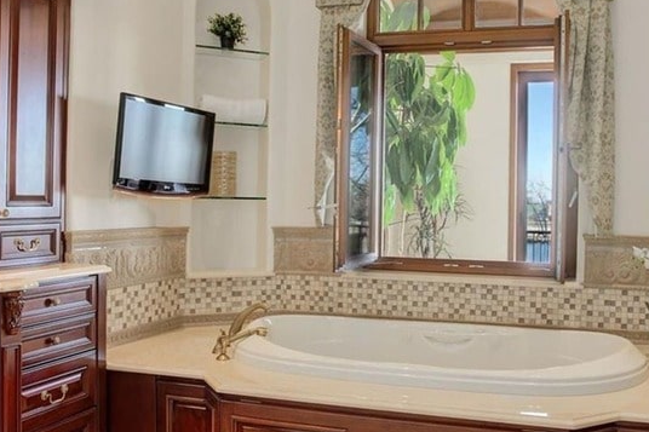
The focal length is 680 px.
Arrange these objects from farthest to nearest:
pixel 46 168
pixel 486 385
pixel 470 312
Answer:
pixel 470 312 > pixel 46 168 > pixel 486 385

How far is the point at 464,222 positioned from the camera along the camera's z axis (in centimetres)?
414

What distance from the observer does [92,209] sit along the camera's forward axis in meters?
3.27

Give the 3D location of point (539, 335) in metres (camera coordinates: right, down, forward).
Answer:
(1.07, 0.59, 3.26)

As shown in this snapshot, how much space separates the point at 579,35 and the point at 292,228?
1898 millimetres

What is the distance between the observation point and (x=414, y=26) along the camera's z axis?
389 cm

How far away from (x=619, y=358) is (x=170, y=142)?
2.30 metres

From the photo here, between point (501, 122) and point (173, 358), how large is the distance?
2320mm

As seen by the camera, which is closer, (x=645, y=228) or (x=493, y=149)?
(x=645, y=228)

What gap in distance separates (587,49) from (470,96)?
902 millimetres

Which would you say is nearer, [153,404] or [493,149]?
[153,404]

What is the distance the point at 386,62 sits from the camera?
161 inches

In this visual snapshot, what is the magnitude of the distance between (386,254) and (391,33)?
52.1 inches

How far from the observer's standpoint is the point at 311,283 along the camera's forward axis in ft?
12.8

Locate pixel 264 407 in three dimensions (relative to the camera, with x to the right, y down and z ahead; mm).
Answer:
(-215, 732, 2663)

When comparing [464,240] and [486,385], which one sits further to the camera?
[464,240]

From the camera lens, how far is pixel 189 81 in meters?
3.82

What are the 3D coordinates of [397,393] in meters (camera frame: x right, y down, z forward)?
(0.28, 0.66, 2.53)

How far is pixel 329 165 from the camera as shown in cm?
384

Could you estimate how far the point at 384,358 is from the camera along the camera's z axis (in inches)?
139

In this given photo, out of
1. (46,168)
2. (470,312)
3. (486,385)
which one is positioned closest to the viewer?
(486,385)

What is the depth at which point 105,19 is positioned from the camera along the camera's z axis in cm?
331

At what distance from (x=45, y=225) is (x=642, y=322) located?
111 inches
